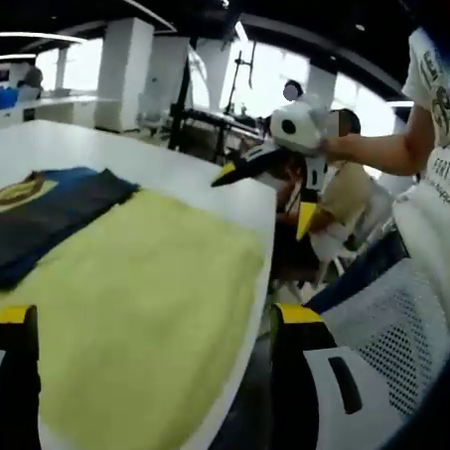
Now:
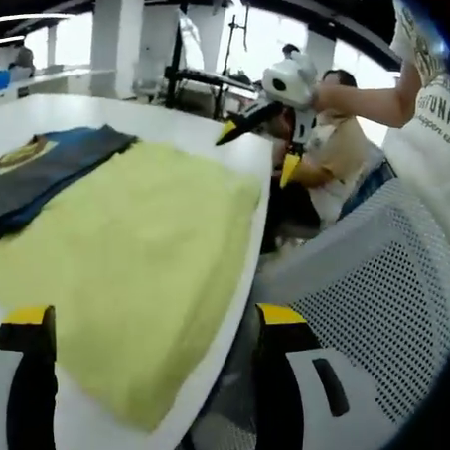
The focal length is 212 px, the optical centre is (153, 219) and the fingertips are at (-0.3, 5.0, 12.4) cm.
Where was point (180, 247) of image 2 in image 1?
[180, 321]
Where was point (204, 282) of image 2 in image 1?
[203, 358]
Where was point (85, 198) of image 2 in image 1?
[83, 255]
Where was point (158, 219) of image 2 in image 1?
[158, 288]
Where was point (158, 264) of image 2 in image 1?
[157, 340]
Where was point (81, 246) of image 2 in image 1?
[77, 315]
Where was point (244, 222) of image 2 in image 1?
[248, 289]
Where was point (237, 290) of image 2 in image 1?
[237, 362]
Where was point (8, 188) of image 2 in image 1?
[2, 233]
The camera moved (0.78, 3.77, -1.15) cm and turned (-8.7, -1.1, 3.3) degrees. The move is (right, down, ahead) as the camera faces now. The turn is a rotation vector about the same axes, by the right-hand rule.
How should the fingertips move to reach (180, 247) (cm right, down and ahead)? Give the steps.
In image 1: (180, 321)
Lens distortion: too large to triangulate
Estimated depth ≈ 20.2 cm
Right of the camera = (x − centre x) × depth / focal length = (180 − 153) × 20.2 / 212 = 2.6 cm
Down from the camera = (y − centre y) × depth / focal length = (247 − 219) × 20.2 / 212 = 2.7 cm
Offset = (right, down, depth) − fingertips = (2.6, 2.7, 20.2) − (-0.3, 5.0, 12.4) = (2.9, -2.3, 7.8) cm
Between the fingers? no
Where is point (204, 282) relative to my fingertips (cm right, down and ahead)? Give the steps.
In image 1: (203, 358)
Lens distortion: too large to triangulate
Estimated depth ≈ 17.5 cm
Right of the camera ≈ 4.4 cm
Down from the camera ≈ 5.5 cm
Offset = (right, down, depth) − fingertips = (4.4, 5.5, 17.5) − (-0.3, 5.0, 12.4) = (4.7, 0.5, 5.1) cm
Between the fingers? no
